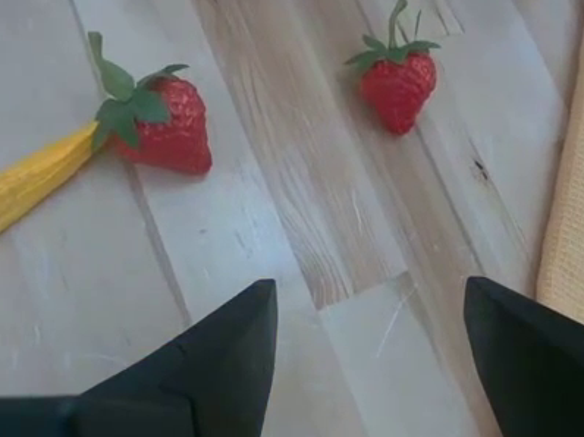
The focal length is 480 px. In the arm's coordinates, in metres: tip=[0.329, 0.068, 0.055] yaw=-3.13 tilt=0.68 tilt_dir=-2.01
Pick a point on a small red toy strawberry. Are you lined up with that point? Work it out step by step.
Small red toy strawberry: pixel (395, 66)
Going straight down, the gripper lands at: (290, 309)
Gap right in the picture ~ 0.035 m
Gap up in the picture ~ 0.095 m
Picture right, in the arm's axes = (cos(yaw), sin(yaw)) = (cos(-3.13), sin(-3.13)) = (-1.000, -0.012)
Picture up, in the arm's axes = (-sin(yaw), cos(yaw)) = (0.012, -1.000)
Move = gap right * picture right + gap up * picture up = 0.035 * (-1.000, -0.012) + 0.095 * (0.012, -1.000) = (-0.034, -0.095) m
New position = tip + move = (0.329, 0.068) + (-0.034, -0.095) = (0.295, -0.027) m
Distance to move = sqrt((-0.034)**2 + (-0.095)**2) = 0.101 m
Lined up (within 0.02 m)? 0.101 >= 0.02, so no
